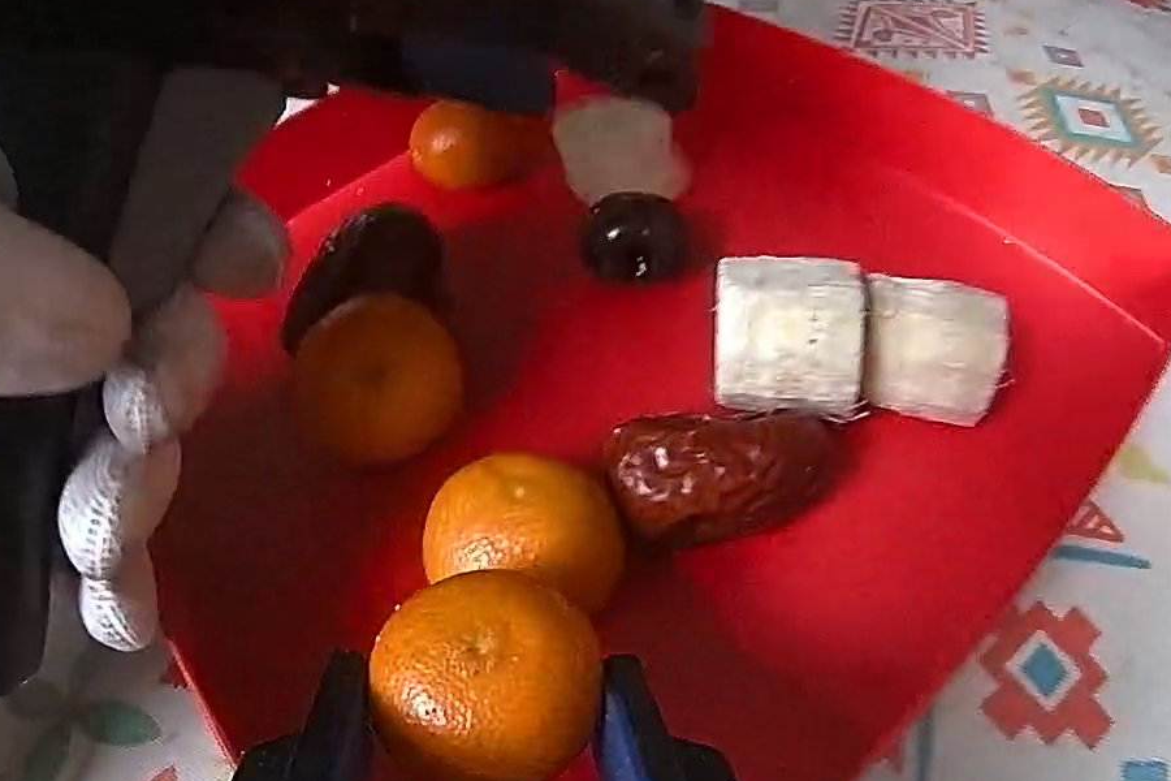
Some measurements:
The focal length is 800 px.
Operator: If the column index for the orange at x=482, y=671 were accidentally copied from the red-brown date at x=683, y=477, would it be too large or too small, with columns numbered left to right?
(A) too large
(B) too small
Robot: (A) too large
Operator: Seen from the reverse side of a transparent slide of this photo, which side of the red-brown date is the orange at x=482, y=671 on: right or left?
(A) left
(B) right
Robot: (B) right
Operator: If you rotated this photo by 180 degrees, would the dark maroon round fruit at x=632, y=236 be the higher of the two, compared with the red-brown date?
(A) no
(B) yes
Robot: (A) no
